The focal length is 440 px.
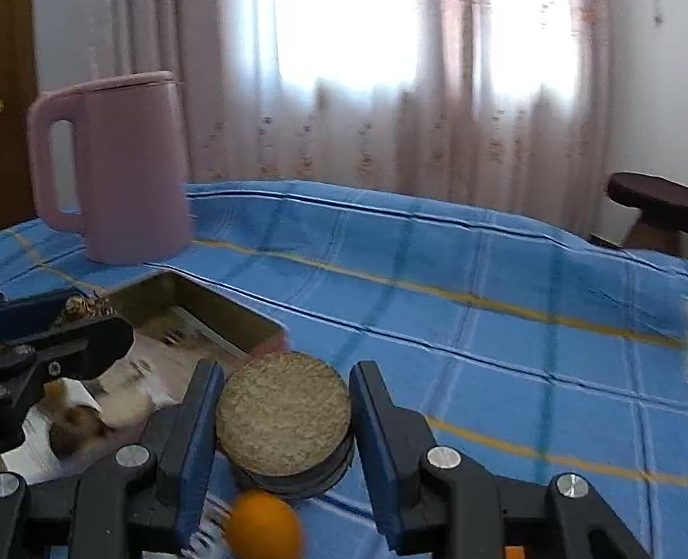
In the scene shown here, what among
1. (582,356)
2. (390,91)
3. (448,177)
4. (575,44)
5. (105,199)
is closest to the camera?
(582,356)

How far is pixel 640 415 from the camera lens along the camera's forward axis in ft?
0.84

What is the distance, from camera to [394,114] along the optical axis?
4.460 ft

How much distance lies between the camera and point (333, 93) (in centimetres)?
123.8

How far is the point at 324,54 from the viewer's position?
1.17 meters

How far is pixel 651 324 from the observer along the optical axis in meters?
0.33

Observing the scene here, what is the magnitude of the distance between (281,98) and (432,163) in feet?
1.90

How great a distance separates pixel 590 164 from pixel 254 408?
2.45 meters

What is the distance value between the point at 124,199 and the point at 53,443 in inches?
12.17

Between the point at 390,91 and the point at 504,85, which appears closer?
the point at 390,91

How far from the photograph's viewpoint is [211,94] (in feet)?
3.32

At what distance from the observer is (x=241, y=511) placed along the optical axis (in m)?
0.17

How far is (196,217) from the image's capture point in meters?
0.56

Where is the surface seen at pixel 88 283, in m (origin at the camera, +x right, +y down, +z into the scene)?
(-0.270, 0.007, 0.413)

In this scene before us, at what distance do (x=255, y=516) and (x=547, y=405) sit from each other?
0.21 meters

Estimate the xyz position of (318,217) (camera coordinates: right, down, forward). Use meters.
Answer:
(-0.027, -0.069, 0.486)

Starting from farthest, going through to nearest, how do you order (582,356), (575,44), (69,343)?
(575,44)
(582,356)
(69,343)

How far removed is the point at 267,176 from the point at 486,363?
38.19 inches

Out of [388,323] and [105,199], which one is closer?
[388,323]

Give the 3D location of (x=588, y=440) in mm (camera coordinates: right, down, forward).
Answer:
(163, 105, 243)

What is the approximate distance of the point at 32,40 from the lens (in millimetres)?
778

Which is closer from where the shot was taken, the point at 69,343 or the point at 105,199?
the point at 69,343

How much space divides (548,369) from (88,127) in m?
0.50
